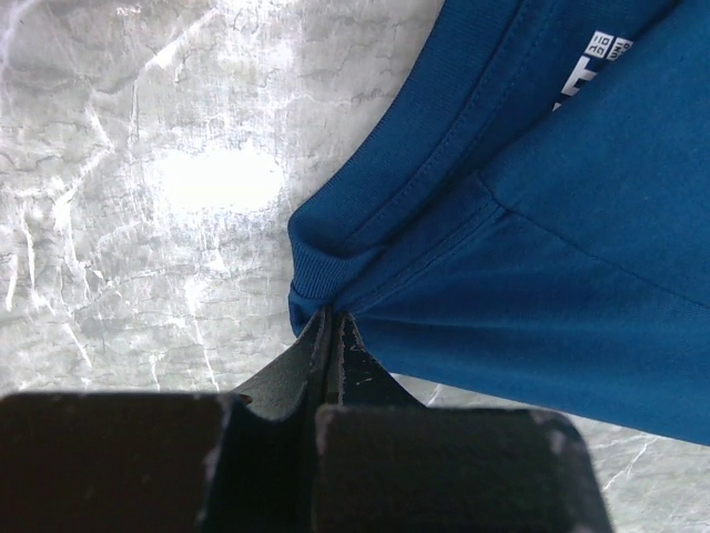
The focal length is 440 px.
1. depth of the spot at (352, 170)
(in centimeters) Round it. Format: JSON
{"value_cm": 13}
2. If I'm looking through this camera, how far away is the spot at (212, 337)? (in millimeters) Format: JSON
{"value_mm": 160}
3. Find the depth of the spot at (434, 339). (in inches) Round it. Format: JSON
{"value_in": 6}
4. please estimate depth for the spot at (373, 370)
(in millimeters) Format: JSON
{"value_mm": 93}
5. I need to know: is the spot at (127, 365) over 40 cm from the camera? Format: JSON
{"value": false}
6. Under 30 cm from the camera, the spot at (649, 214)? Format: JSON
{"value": true}
